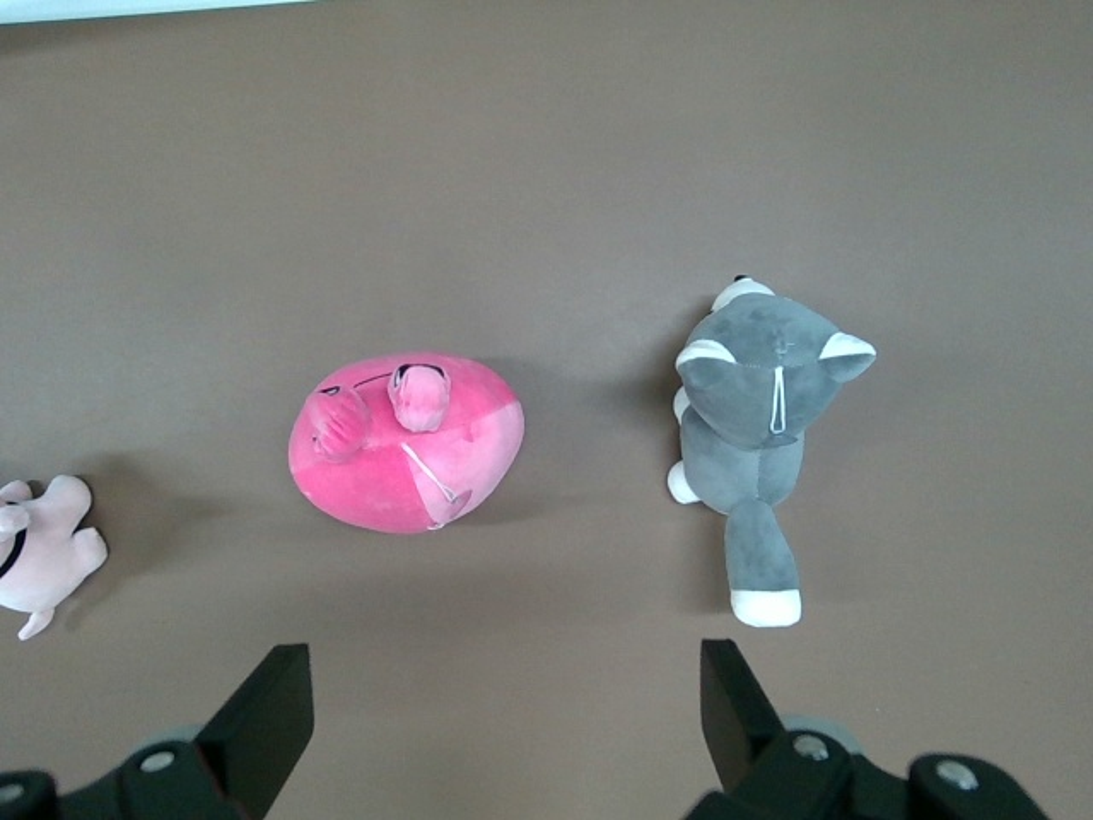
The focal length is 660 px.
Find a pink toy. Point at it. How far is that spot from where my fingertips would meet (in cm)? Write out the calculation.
Where the fingertips would meet: at (507, 653), depth ≈ 16.4 cm
Pink toy: at (403, 439), depth ≈ 46.7 cm
Ahead = object depth - fingertip depth = 46.7 - 16.4 = 30.3 cm
Right of the fingertips ≈ -9.3 cm
Down from the fingertips ≈ -4.1 cm
Straight-line distance = √(ahead² + right² + down²) = √(30.3² + (-9.3)² + (-4.1)²) = 32.0 cm
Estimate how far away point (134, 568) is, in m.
0.632
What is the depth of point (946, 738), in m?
0.616
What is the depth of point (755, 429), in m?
0.483
